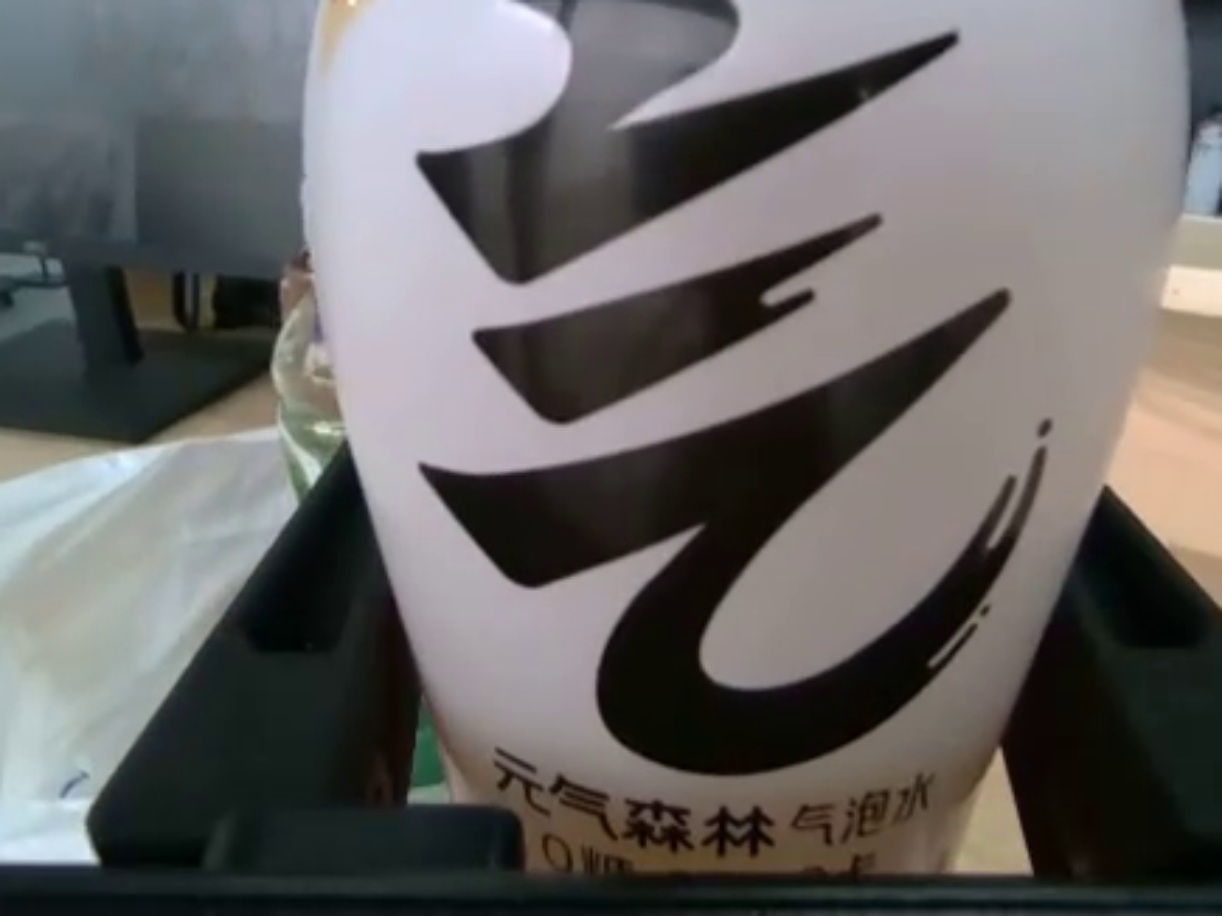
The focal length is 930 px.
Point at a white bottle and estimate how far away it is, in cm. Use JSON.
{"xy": [745, 386], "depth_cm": 5.8}
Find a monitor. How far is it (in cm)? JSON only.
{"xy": [12, 74], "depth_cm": 60.5}
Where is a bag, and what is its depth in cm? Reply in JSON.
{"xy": [12, 650], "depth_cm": 34.2}
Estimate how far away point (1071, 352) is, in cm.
6.1
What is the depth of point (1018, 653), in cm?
7.8
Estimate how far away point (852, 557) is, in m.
0.065
